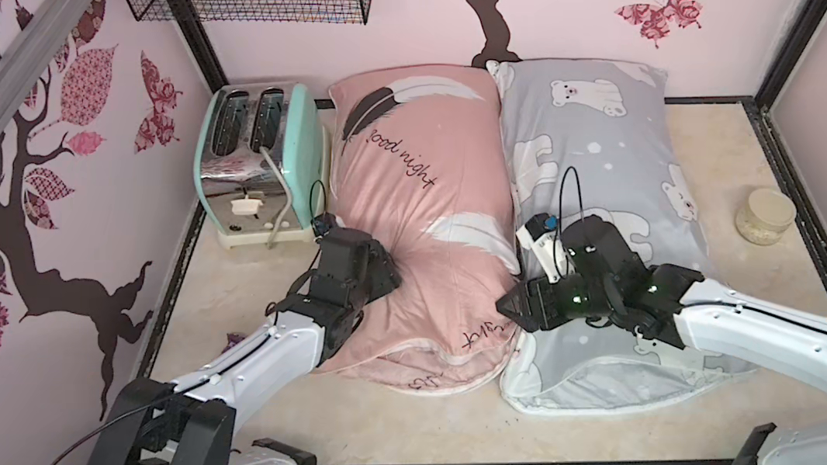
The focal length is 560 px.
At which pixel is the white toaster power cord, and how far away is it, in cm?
(282, 216), 94.0 cm
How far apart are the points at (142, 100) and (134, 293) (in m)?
0.327
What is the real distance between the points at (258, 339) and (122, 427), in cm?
14.1
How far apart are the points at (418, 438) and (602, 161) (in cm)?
50.4
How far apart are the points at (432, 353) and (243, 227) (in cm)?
39.3
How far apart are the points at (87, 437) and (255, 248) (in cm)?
58.3
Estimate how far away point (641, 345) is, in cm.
85.3
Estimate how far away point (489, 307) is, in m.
0.801
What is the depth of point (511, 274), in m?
0.838
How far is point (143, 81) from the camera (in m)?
0.964
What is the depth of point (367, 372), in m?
0.845
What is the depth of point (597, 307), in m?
0.690
